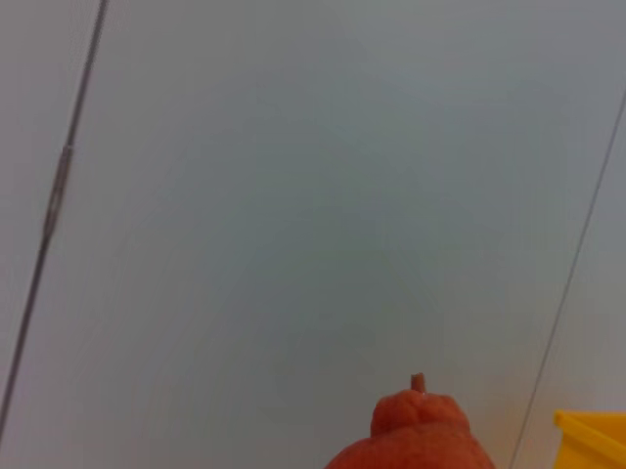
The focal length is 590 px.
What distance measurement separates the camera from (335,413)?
0.402 m

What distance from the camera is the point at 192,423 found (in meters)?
0.351

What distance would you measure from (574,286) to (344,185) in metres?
0.253

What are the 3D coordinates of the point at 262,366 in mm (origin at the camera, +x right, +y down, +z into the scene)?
(-27, 80, 367)

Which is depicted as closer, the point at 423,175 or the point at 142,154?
the point at 142,154

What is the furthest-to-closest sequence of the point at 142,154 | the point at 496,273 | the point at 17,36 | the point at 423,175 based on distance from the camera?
the point at 496,273 → the point at 423,175 → the point at 142,154 → the point at 17,36

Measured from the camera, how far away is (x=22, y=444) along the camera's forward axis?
12.16 inches

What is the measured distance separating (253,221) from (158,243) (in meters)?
0.055

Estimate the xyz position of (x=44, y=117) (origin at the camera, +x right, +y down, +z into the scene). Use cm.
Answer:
(-12.2, -5.6, 28.1)

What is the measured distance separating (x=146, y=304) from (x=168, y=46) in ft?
0.443

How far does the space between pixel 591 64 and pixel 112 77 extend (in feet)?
1.166

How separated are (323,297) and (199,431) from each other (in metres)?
0.109

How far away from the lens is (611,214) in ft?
1.670

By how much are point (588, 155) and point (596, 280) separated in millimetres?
113

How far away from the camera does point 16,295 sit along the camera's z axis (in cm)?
29.1

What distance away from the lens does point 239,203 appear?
0.336m

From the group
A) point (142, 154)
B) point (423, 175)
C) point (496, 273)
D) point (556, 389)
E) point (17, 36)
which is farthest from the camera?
point (556, 389)

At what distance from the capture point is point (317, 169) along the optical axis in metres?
0.355

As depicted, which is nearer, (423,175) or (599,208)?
(423,175)

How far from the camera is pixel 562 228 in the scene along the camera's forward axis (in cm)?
47.9

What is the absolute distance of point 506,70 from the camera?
413 mm

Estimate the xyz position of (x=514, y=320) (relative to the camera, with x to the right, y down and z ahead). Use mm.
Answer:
(165, 66, 474)

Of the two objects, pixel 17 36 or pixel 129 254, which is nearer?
pixel 17 36
